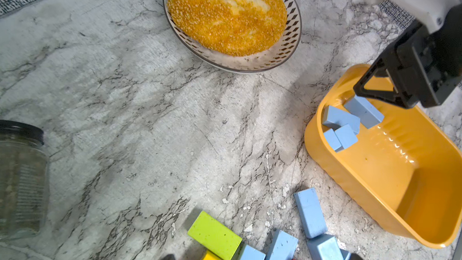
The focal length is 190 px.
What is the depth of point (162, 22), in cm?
27.9
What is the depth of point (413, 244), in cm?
29.9
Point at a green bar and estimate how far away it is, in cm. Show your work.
Location: (206, 231)
Edges: (194, 222), (235, 251)
Size in the image = √((235 − 194)² + (251 − 222)²) = 50 px
Physical size ≈ 5.8 cm
Depth = focal length × physical size ÷ size in the image = 190 × 5.8 ÷ 50 = 22.0 cm
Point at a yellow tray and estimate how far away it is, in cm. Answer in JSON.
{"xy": [403, 172], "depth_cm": 32.3}
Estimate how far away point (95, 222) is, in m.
0.21
